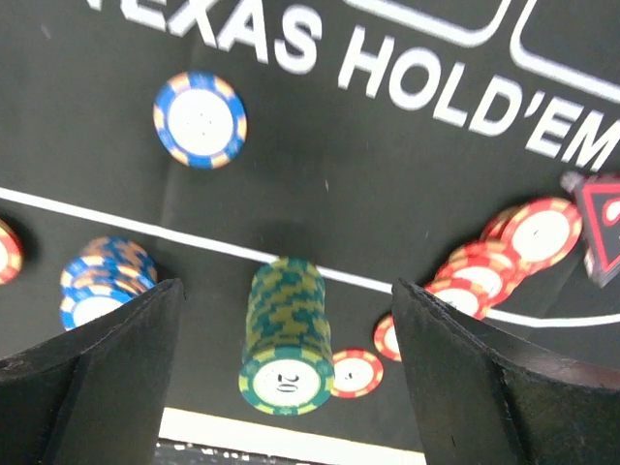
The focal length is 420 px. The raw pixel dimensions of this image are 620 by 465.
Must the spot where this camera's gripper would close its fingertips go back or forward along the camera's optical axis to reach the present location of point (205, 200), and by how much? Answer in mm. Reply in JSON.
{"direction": "forward", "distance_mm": 56}

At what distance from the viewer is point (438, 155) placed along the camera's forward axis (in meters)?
0.201

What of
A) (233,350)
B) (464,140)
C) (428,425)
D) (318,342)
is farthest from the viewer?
(233,350)

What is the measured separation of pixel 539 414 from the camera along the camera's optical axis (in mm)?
65

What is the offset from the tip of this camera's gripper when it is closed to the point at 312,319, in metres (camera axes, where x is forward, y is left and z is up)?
(0.042, -0.010, -0.011)

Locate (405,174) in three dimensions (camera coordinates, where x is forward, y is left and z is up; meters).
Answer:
(0.204, -0.045, 0.028)

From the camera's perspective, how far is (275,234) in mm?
215

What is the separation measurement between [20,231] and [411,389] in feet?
0.651

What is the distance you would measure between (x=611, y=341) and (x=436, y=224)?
0.150 meters

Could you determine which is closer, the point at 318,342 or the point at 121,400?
the point at 121,400

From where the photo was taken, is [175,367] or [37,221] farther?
[175,367]

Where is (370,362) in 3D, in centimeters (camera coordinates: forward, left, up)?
(25.8, -3.7, -8.0)

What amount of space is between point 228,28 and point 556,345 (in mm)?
258

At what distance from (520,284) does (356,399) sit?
0.125 meters

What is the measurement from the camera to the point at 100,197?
0.199m

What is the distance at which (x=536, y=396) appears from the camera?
66 mm

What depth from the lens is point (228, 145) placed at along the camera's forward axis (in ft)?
0.618

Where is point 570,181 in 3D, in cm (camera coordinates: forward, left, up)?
(20.8, -12.5, 2.5)

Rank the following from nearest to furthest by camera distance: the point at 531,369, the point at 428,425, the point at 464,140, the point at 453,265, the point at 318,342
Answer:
1. the point at 531,369
2. the point at 428,425
3. the point at 318,342
4. the point at 464,140
5. the point at 453,265

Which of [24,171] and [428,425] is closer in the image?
[428,425]

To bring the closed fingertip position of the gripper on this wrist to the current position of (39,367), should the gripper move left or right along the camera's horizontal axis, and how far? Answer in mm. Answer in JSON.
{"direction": "left", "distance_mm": 38}

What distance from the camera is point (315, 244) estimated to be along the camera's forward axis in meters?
0.219

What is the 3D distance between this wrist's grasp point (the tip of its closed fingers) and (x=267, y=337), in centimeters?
3.3

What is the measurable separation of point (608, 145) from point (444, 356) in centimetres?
16.5

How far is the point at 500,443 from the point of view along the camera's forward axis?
0.076 meters

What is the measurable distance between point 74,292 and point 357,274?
14.0 cm

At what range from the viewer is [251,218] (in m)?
0.209
